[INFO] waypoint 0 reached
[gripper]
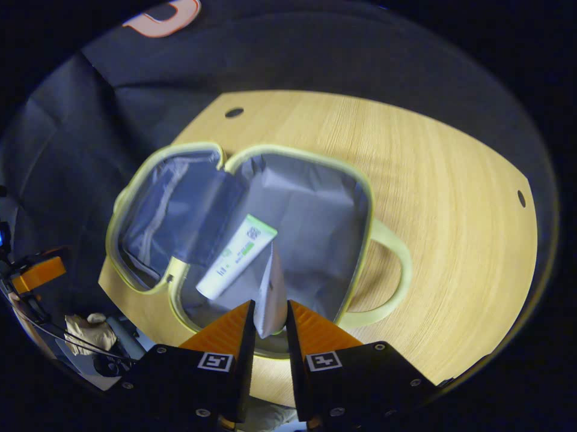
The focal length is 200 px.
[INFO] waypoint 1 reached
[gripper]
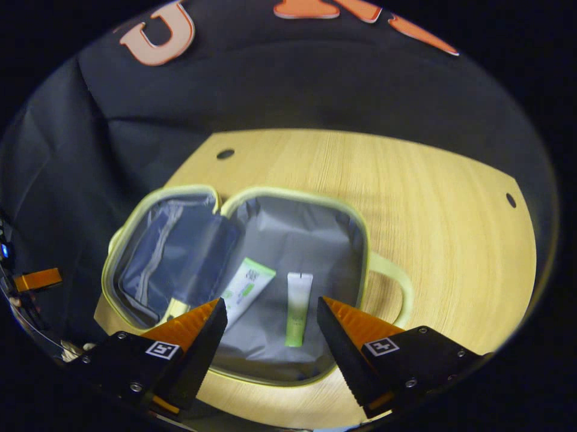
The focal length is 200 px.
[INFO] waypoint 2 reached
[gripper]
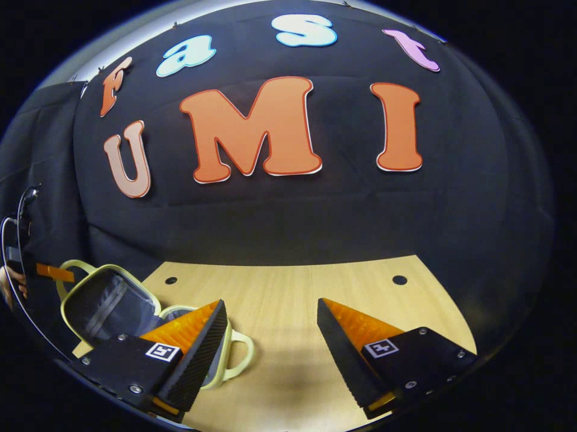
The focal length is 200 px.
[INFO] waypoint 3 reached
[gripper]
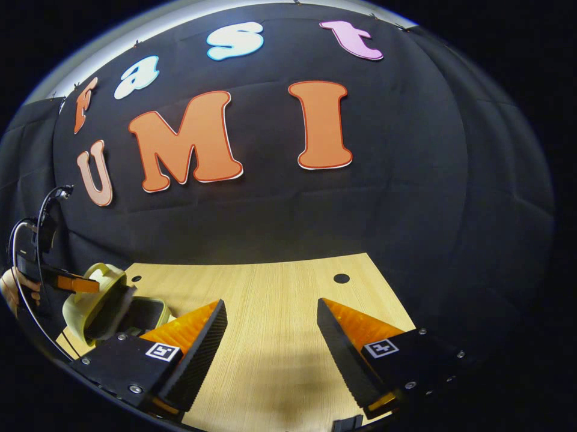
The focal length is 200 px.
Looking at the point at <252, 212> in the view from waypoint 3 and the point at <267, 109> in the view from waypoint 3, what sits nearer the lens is the point at <267, 109> in the view from waypoint 3.
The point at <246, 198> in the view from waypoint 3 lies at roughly 0.544 m from the camera.
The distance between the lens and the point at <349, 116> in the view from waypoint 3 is 0.449 m.
